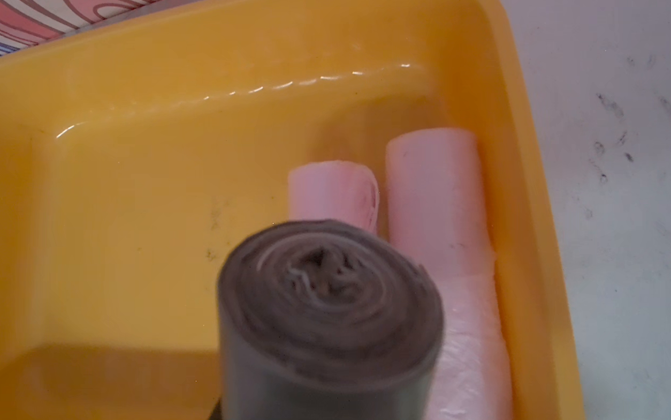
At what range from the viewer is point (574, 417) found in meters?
0.151

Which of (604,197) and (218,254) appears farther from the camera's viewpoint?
(218,254)

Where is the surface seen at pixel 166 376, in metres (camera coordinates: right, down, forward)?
(-0.116, 0.105, 0.242)

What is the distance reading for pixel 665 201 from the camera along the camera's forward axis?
21.1 cm

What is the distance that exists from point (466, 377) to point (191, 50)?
23.3 centimetres

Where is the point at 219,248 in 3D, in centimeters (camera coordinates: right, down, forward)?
(-8.3, 2.5, 24.9)

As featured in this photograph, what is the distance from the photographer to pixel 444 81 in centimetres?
22.9

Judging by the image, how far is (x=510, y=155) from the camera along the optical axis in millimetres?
175

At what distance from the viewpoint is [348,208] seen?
190 mm

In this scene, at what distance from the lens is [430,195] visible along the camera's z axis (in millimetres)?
188

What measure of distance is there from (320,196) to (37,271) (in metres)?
0.250

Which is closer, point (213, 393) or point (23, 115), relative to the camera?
point (213, 393)

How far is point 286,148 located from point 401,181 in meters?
0.095

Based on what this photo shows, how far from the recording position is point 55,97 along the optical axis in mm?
253

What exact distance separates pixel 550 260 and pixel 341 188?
97mm

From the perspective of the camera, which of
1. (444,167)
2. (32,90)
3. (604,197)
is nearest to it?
(444,167)

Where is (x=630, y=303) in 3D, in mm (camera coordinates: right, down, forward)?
(154, 45, 206)

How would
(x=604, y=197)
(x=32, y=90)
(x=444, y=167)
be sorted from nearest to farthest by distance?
(x=444, y=167), (x=604, y=197), (x=32, y=90)

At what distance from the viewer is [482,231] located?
190 mm

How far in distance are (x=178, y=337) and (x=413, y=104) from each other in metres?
0.217

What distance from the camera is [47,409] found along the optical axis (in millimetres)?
250

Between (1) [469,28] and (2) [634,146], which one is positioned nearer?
(1) [469,28]

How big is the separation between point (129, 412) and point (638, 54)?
15.24 inches
